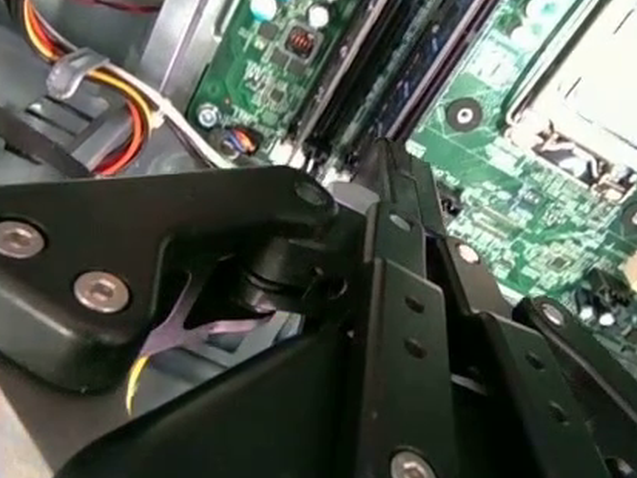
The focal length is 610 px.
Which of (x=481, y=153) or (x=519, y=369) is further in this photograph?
(x=481, y=153)

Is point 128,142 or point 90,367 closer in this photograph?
point 90,367

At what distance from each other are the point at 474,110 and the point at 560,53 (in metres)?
0.03

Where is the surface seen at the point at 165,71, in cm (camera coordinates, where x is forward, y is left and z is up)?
(20.6, 5.1, 5.6)

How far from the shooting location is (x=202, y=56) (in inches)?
8.10

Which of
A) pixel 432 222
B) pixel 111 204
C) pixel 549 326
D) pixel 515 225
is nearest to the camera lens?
pixel 111 204

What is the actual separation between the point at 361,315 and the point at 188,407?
0.03 m

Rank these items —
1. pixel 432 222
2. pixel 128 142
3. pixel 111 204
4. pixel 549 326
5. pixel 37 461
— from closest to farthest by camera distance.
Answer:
pixel 37 461 → pixel 111 204 → pixel 549 326 → pixel 432 222 → pixel 128 142

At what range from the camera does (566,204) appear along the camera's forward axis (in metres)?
0.21

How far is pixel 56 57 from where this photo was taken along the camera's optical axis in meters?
0.18

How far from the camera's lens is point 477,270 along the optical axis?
4.98 inches

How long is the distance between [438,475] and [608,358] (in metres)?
0.06

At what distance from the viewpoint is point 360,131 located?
0.20m

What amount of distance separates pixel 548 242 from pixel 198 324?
158 millimetres

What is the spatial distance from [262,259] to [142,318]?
0.126 ft

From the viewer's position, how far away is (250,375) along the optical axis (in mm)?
79

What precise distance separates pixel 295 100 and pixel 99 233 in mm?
130

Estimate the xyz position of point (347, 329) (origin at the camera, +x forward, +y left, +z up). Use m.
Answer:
(0.094, -0.005, -0.014)

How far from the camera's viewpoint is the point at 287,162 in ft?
0.65

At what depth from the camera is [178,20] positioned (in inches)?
7.77

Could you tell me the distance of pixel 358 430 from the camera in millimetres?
68

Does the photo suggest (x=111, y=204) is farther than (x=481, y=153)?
No

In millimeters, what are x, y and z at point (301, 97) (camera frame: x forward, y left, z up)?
(202, 6, 47)
